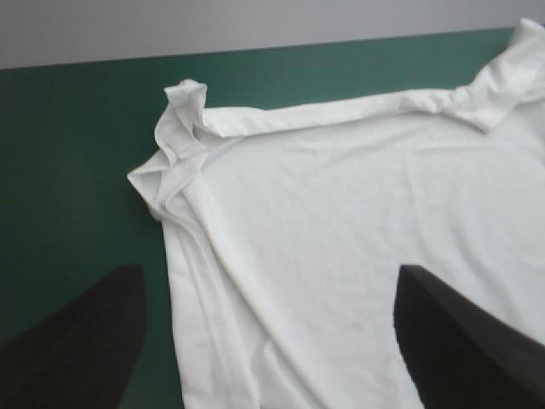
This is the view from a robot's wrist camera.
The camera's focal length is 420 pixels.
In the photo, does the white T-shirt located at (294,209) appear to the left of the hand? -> no
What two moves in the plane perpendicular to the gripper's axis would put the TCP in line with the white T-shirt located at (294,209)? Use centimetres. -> right 2.9 centimetres / down 12.1 centimetres
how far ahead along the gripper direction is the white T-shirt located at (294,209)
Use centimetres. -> 32.8 centimetres
